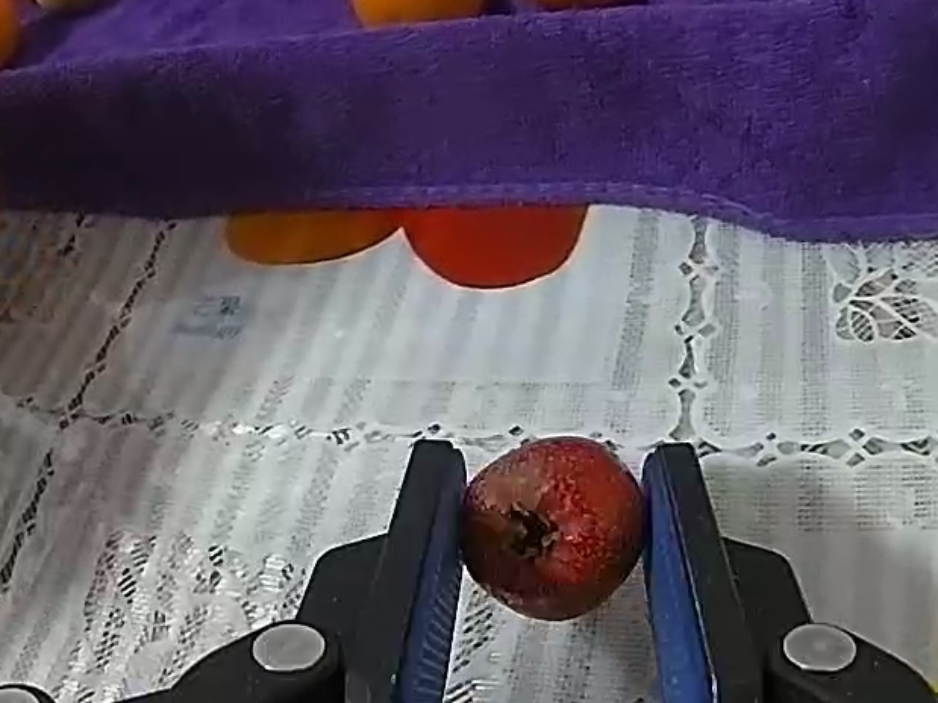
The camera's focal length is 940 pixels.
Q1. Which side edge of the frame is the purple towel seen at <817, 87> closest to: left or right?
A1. right

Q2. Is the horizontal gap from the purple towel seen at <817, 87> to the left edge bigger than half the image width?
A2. yes

